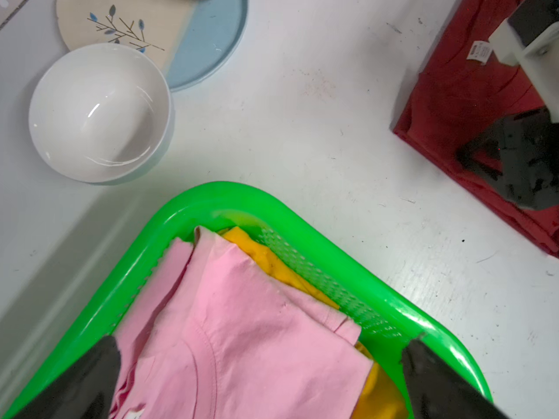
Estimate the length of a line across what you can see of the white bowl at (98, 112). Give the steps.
Real size: about 12.5 cm
Opposite edges: (39, 156), (161, 71)
Size in pixels = sqrt((161 - 39)^2 + (156 - 71)^2) = 149 px
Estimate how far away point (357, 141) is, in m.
0.317
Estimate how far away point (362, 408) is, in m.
0.238
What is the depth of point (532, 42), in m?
0.219
